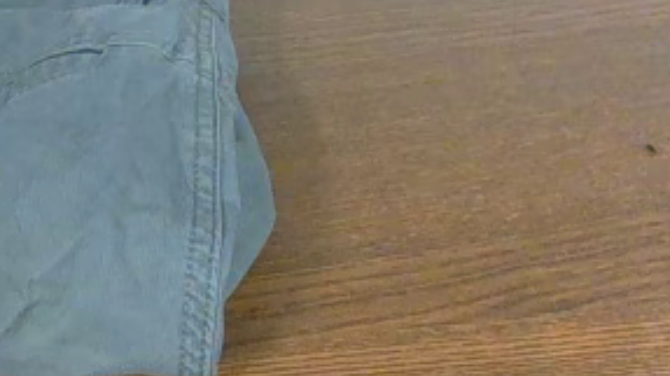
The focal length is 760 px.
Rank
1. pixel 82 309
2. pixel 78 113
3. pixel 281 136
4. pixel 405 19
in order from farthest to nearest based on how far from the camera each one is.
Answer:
pixel 405 19, pixel 281 136, pixel 78 113, pixel 82 309

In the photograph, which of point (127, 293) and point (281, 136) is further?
point (281, 136)

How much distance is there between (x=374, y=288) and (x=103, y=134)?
111 mm

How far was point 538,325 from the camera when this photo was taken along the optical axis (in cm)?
26.6

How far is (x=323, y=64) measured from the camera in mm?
392

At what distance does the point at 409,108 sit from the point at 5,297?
207 millimetres

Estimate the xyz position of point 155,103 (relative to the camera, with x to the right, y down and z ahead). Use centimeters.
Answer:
(-6.4, -3.0, 27.0)

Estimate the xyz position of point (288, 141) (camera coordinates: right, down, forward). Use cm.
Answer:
(-2.2, -2.0, 34.7)

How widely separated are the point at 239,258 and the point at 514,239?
0.11 metres

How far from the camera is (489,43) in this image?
0.40 metres

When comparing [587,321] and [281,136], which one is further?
[281,136]

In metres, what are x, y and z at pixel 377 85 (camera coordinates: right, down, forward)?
(0.019, -0.048, 0.375)

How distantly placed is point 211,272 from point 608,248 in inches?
5.95

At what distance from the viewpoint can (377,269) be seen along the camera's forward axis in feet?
0.94

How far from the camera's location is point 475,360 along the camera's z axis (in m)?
0.26

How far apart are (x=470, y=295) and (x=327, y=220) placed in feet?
0.21

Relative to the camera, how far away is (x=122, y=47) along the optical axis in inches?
11.57

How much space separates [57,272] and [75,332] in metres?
0.02

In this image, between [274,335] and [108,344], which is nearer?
[108,344]

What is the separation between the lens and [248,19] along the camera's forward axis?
0.43 metres

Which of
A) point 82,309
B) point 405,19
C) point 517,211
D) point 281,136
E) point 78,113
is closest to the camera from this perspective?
point 82,309

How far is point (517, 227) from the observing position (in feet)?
0.99

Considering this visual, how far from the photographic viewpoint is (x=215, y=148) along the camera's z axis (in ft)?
0.87
